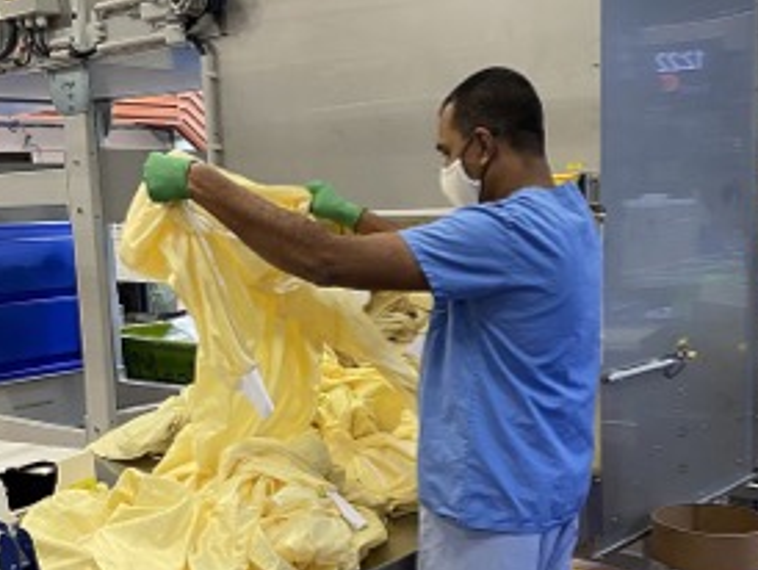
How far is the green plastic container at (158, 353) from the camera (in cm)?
346.3
